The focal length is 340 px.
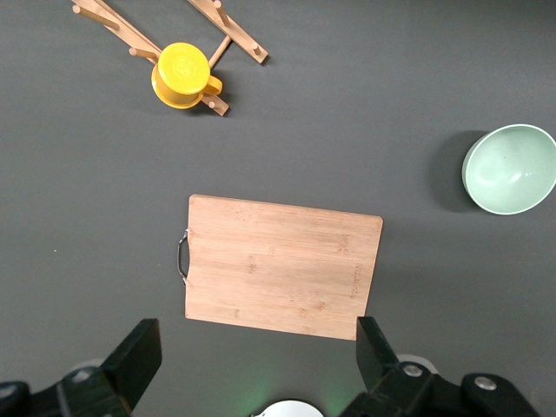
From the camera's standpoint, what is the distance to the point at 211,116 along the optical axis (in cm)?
55.6

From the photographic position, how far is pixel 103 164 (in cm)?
58.7

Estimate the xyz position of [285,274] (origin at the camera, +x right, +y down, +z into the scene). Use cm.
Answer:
(0.9, 11.1, 60.2)

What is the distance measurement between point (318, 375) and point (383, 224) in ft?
1.082

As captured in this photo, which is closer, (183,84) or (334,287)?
(183,84)

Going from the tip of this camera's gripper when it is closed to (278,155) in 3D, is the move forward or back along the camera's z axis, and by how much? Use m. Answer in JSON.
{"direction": "forward", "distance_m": 0.401}

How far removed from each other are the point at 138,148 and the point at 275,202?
0.254 m

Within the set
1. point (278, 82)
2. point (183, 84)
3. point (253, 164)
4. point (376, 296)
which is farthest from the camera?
point (376, 296)

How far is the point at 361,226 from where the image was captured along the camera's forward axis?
1.875 ft

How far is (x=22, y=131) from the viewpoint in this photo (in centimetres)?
58.1

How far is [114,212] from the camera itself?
0.608 m

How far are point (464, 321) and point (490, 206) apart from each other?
0.231m

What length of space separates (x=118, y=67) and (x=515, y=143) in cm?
64.6

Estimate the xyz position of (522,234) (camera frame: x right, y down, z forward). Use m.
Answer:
(0.414, 0.039, 0.571)

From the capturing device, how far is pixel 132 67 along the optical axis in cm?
54.4

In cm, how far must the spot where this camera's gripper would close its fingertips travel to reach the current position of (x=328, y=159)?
43.4

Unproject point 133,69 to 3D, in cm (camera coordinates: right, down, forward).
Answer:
(-24.0, -23.2, 54.5)

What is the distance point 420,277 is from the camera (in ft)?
1.971

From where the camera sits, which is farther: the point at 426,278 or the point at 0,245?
the point at 0,245

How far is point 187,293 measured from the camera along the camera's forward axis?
626 millimetres

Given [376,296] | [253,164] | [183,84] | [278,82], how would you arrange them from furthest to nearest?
[376,296]
[253,164]
[278,82]
[183,84]

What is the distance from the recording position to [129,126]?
568 mm

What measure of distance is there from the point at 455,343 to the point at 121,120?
28.51 inches

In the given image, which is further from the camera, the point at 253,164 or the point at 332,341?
the point at 332,341

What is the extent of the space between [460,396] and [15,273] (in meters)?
0.798

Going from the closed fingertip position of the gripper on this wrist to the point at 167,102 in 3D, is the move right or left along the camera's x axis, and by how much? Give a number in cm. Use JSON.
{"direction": "left", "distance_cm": 15.7}

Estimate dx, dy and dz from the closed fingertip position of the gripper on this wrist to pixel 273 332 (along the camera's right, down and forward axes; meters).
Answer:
(-0.004, 0.169, 0.482)
